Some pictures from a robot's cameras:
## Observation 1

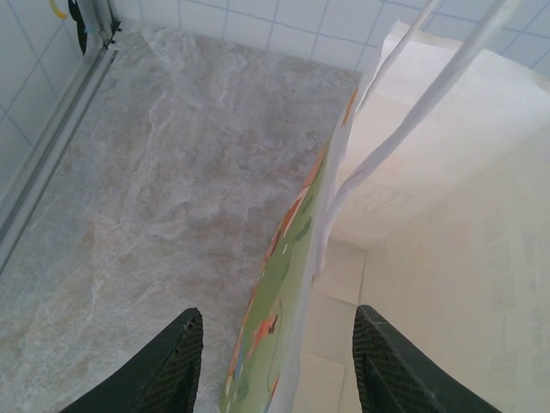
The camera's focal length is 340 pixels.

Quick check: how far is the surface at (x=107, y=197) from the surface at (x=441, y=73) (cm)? 35.4 cm.
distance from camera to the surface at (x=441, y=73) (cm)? 17.7 cm.
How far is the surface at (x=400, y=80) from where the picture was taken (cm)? 19.6 cm.
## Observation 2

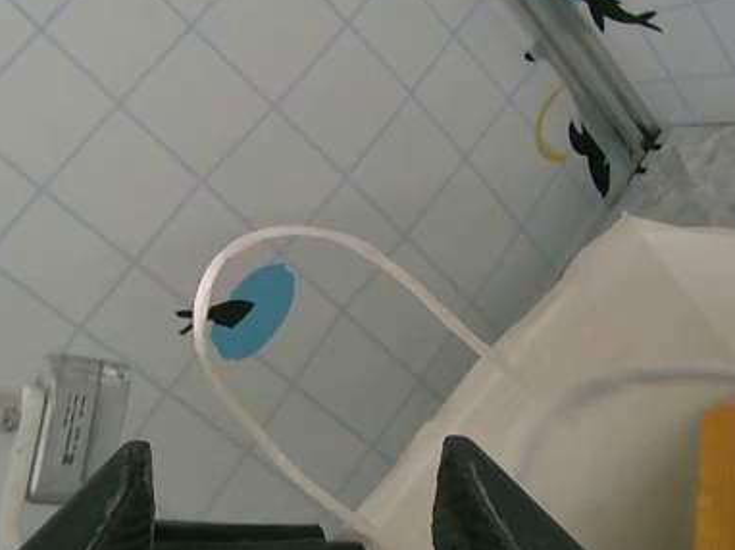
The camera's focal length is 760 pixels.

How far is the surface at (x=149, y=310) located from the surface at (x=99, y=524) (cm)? 48.2 cm.
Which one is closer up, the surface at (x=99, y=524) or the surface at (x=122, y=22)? The surface at (x=99, y=524).
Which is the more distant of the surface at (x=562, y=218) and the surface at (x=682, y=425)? The surface at (x=562, y=218).
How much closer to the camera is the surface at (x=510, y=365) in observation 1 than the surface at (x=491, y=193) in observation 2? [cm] 51.5 cm.
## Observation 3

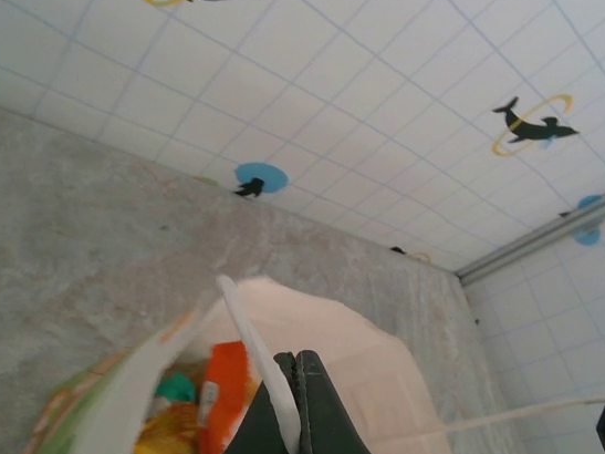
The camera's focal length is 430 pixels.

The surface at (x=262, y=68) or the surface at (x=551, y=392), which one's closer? The surface at (x=262, y=68).
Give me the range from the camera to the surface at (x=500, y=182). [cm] 77.9 cm.
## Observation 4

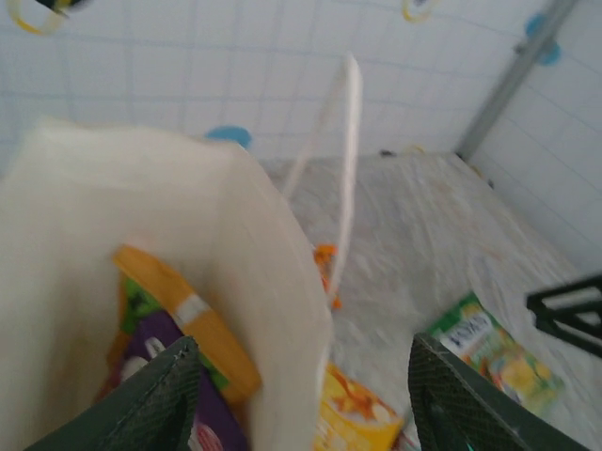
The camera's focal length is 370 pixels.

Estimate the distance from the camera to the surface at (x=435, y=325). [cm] 50.3 cm.
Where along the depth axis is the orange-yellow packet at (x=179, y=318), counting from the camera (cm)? 28.7 cm.
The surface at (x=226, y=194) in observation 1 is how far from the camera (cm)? 41.2 cm.
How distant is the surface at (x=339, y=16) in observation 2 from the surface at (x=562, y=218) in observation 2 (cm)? 30.3 cm.
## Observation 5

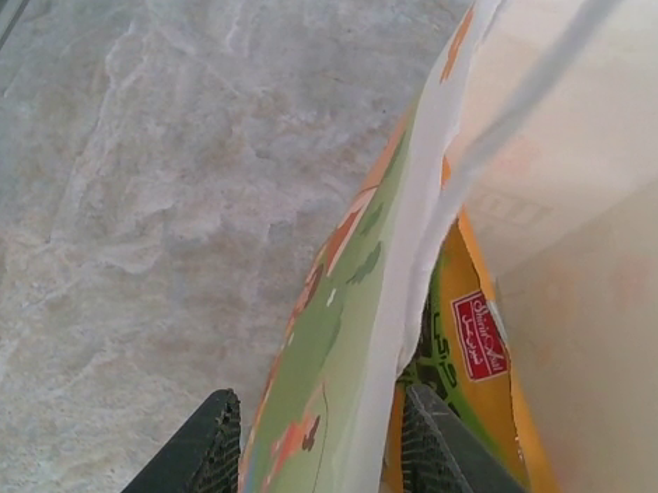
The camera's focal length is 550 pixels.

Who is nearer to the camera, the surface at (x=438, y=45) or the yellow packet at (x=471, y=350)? The yellow packet at (x=471, y=350).
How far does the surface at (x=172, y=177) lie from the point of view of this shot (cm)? 39.1 cm.
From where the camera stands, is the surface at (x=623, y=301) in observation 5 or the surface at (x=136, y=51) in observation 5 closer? The surface at (x=623, y=301) in observation 5.
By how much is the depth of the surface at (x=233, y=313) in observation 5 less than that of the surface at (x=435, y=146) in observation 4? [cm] 56.1 cm.
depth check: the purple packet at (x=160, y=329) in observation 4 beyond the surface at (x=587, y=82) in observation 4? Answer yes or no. No.
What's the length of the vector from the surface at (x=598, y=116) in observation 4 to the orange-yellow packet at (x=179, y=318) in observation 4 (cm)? 84.3 cm.
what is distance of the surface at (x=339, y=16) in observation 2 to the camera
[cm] 58.4 cm.
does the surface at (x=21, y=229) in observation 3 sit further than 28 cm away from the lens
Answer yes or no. Yes.
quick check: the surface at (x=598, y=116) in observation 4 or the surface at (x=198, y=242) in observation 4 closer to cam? The surface at (x=198, y=242) in observation 4.
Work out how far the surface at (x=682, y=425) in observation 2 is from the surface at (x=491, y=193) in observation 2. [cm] 39.8 cm.
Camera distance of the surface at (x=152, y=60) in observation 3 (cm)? 46.8 cm.
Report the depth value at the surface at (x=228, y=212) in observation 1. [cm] 40.2 cm.
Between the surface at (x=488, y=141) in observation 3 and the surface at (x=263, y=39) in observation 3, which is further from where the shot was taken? The surface at (x=488, y=141) in observation 3.
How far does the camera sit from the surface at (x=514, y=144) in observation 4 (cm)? 85.6 cm.
